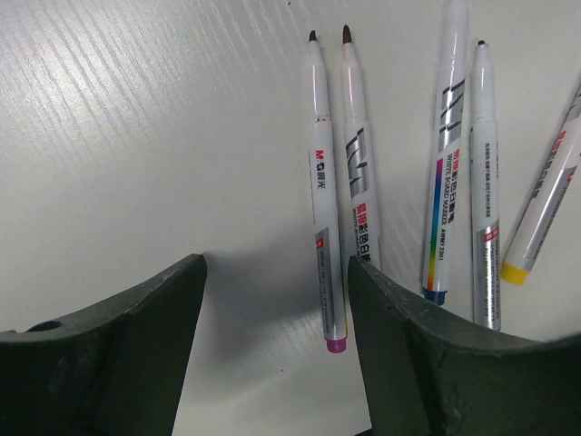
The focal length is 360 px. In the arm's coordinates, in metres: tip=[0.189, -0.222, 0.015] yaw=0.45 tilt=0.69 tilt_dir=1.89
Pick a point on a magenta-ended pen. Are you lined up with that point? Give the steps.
Magenta-ended pen: at (324, 218)
Going straight down, the gripper lands at: (291, 262)
Gap right in the image ≈ 0.014 m
Gap up in the image ≈ 0.020 m
Image right, in the arm's axes = (cos(yaw), sin(yaw)) = (cos(0.45), sin(0.45)) = (0.900, 0.435)
Image up, in the arm's axes = (-sin(yaw), cos(yaw)) = (-0.435, 0.900)
Move = gap right * image right + gap up * image up = 0.014 * (0.900, 0.435) + 0.020 * (-0.435, 0.900) = (0.004, 0.024) m
Target = tip + move = (0.189, -0.222) + (0.004, 0.024) = (0.193, -0.198) m
Distance to move = sqrt(0.004^2 + 0.024^2) = 0.024 m
Lined up (within 0.02 m)? 0.024 >= 0.02, so no
